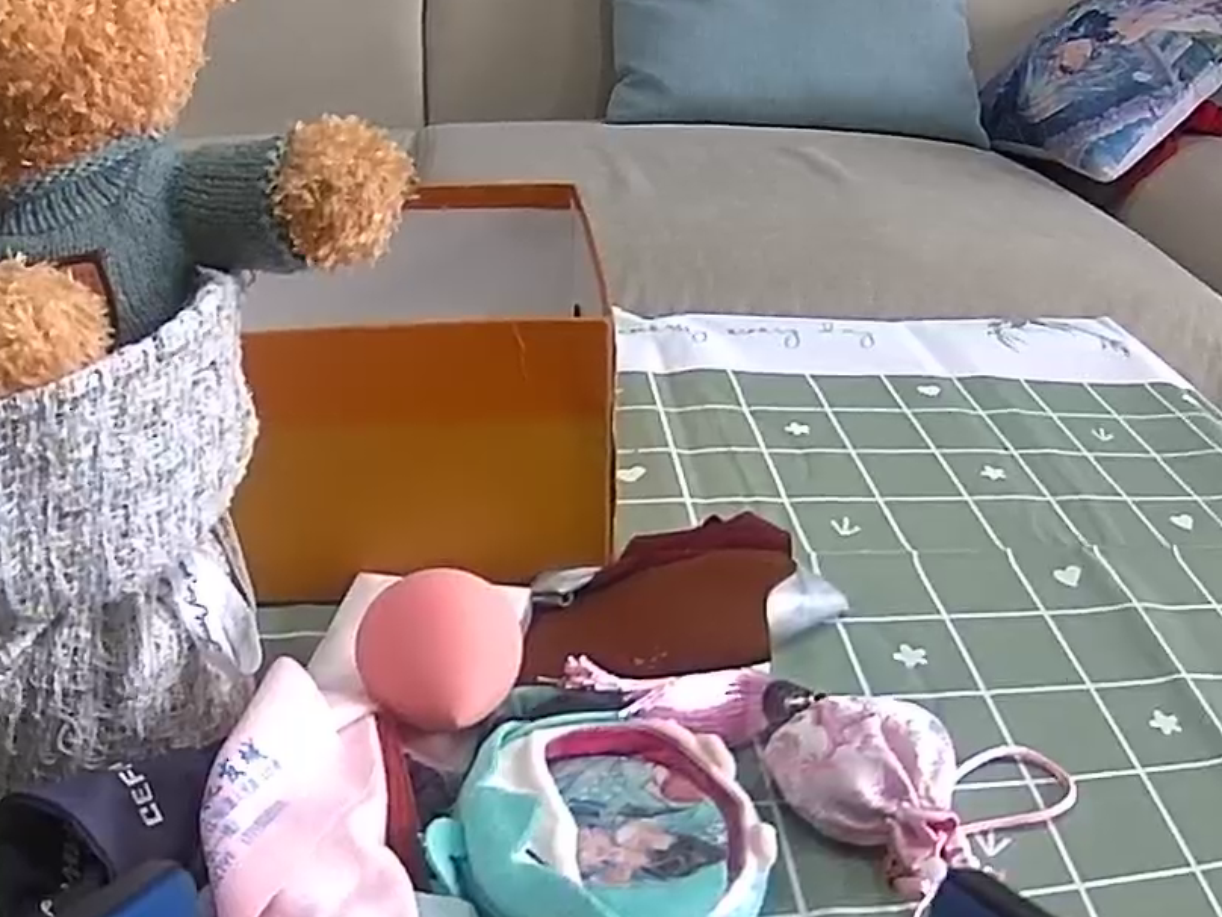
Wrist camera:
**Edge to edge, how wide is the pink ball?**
0.050 meters

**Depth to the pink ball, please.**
0.342 meters

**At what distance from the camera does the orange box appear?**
0.397 meters

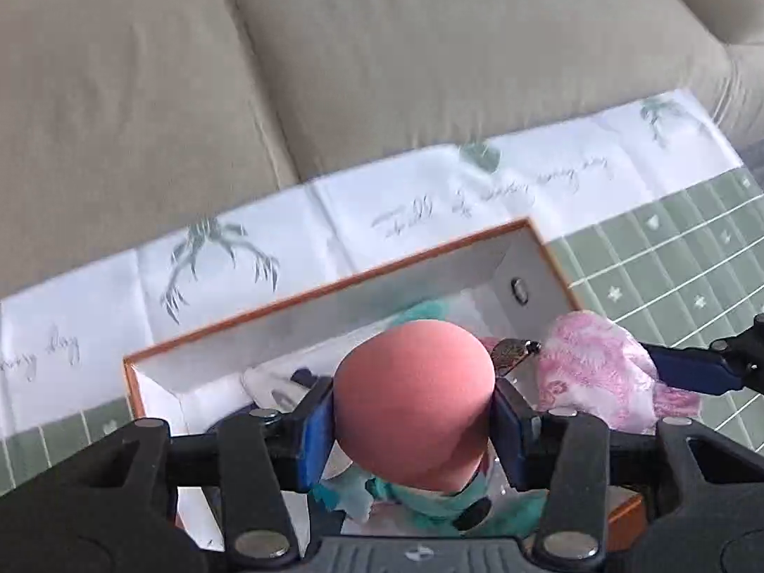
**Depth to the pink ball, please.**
0.113 meters

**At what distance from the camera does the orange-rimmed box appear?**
0.436 meters

